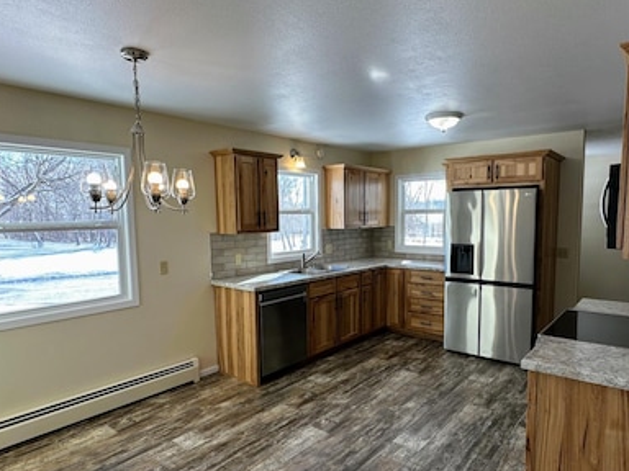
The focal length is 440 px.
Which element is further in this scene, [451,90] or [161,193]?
[451,90]

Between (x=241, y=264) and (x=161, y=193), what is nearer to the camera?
(x=161, y=193)

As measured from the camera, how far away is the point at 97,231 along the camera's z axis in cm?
358

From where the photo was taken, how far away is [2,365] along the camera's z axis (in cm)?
306

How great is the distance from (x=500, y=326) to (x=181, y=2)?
389 cm

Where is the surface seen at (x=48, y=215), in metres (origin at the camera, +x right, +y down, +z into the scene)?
(-1.91, -0.14, 3.33)

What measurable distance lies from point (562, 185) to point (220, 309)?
12.6ft

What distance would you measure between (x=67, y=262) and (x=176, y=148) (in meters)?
1.30

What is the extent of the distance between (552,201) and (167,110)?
380 cm

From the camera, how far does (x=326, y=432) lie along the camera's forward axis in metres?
3.06

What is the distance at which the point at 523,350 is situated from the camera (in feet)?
13.6

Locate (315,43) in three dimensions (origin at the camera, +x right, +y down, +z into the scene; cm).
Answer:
(2, -98, 230)

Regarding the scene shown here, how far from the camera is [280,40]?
2.27 m

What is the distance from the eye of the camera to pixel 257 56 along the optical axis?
2.49 meters

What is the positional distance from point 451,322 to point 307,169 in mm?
2439

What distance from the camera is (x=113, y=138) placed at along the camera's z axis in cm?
363

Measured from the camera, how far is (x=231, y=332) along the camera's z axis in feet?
13.7

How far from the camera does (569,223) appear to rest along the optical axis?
4.66 metres

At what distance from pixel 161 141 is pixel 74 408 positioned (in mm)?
2214

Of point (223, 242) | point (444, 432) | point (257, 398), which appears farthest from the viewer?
point (223, 242)

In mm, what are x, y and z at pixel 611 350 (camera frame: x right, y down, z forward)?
(1367, 531, 1894)

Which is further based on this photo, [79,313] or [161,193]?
[79,313]

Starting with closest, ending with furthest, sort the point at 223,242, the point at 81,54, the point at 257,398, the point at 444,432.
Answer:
the point at 81,54
the point at 444,432
the point at 257,398
the point at 223,242
